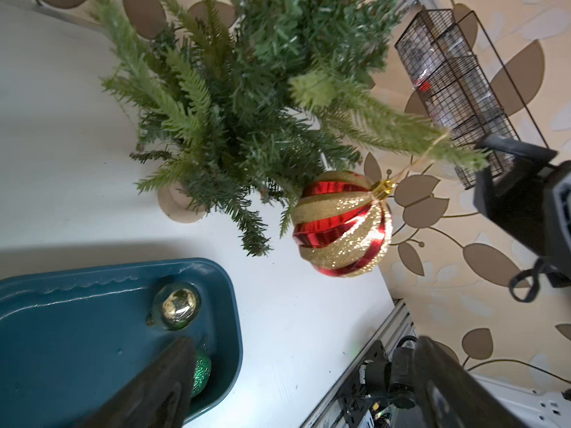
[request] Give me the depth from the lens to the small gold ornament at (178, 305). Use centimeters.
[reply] 30.1 cm
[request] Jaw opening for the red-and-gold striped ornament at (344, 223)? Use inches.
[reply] 3.1 in
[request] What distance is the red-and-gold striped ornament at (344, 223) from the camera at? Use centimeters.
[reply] 17.7 cm
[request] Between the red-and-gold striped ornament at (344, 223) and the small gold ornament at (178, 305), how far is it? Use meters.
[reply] 0.247 m
